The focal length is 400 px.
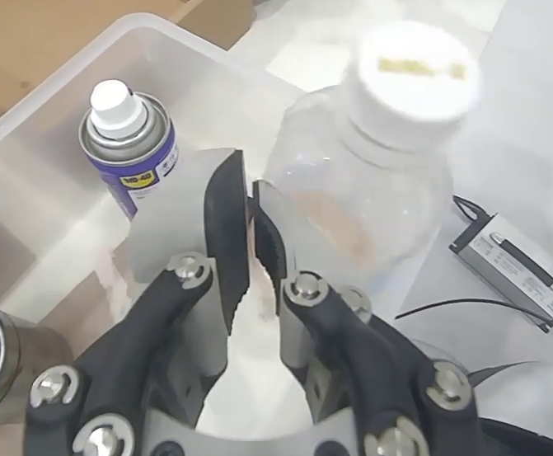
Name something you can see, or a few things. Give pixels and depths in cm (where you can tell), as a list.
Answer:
- blue spray can [129, 148]: 16.5 cm
- clear bottle [365, 190]

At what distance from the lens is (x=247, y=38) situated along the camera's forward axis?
13.26 inches

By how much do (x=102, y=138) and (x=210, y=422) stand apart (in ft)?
0.523

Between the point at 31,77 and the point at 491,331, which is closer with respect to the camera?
the point at 31,77

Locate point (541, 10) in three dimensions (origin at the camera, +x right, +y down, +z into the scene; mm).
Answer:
(1034, -839, 1462)

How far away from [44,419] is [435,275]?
1.053 m

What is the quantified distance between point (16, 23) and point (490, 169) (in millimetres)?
1187

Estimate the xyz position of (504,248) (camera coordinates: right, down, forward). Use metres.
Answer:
(0.545, 0.048, 0.979)

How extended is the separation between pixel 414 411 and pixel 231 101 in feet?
0.621

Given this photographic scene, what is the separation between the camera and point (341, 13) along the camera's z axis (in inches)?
14.00

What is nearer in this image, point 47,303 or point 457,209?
point 47,303

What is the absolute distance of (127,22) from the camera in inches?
7.95

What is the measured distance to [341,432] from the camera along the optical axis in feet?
0.222

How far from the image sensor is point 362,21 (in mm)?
354

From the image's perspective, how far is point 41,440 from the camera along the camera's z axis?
0.068 m

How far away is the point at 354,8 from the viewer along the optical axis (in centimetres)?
36.0

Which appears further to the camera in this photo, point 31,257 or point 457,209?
point 457,209

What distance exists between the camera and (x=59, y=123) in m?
0.190
